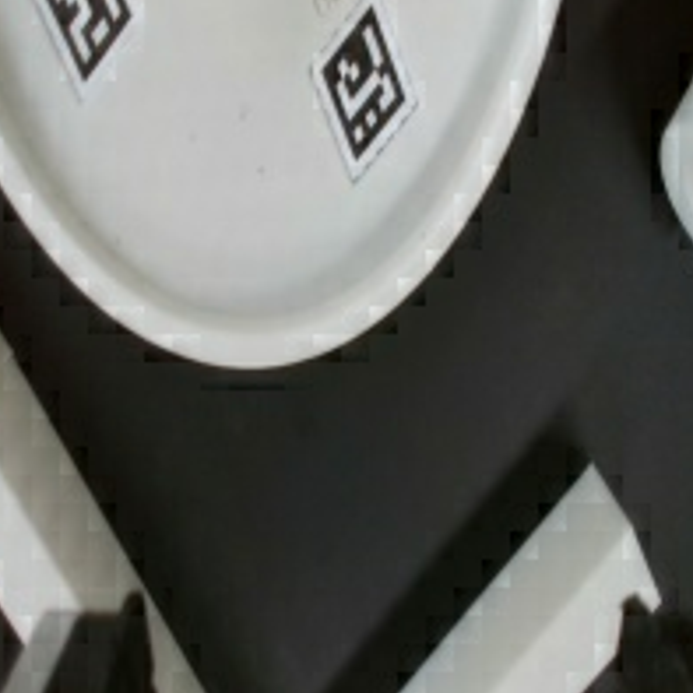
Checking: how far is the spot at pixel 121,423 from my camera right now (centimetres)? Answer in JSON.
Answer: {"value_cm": 19.8}
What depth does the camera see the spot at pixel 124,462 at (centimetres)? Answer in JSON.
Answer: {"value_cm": 20.0}
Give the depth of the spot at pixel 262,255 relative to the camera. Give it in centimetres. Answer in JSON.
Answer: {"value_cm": 18.9}
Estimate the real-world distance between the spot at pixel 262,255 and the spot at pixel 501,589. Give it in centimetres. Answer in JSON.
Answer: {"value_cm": 10.9}
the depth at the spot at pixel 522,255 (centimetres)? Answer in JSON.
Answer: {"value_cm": 19.4}
